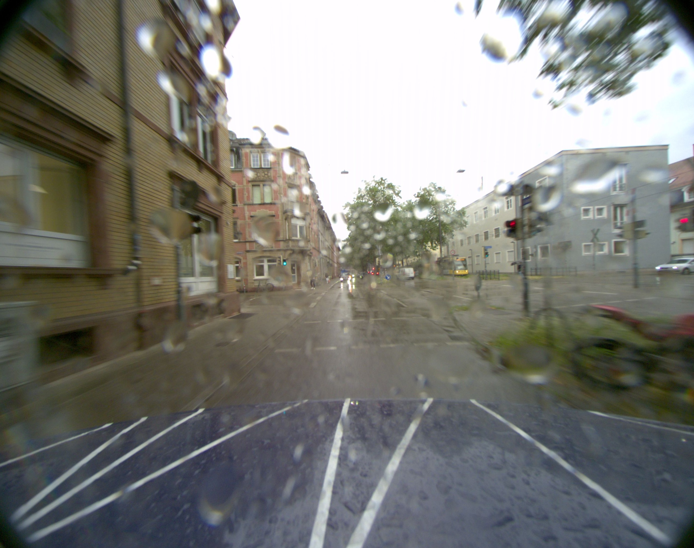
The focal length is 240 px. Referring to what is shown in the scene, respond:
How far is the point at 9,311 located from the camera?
10.3 ft

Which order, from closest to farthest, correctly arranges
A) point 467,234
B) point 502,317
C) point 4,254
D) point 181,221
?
point 4,254
point 181,221
point 502,317
point 467,234

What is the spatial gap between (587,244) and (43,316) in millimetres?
37587

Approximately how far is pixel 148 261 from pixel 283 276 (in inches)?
666

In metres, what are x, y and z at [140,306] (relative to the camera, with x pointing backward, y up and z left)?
(-4.98, -0.61, 4.25)

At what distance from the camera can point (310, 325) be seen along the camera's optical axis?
7.99m

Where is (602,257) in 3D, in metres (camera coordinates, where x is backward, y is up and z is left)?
(-25.88, 2.05, -26.97)

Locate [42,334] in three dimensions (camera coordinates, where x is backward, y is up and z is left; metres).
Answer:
(-3.42, -0.80, 4.28)

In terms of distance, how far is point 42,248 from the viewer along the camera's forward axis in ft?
12.0

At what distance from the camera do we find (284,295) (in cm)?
2010

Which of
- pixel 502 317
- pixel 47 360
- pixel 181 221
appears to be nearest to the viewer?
pixel 47 360

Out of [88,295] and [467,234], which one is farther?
[467,234]

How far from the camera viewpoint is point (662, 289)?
1042cm

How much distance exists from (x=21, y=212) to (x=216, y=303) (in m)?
4.54

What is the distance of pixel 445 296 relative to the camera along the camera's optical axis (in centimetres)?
1357

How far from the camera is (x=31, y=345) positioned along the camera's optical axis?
321 centimetres

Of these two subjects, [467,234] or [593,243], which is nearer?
[593,243]

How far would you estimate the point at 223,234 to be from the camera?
8498 millimetres

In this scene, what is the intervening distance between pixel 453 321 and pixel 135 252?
29.3m

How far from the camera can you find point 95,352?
4019 mm

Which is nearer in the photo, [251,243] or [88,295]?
[88,295]

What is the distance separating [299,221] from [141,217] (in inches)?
719

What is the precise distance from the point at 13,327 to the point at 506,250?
42807 millimetres
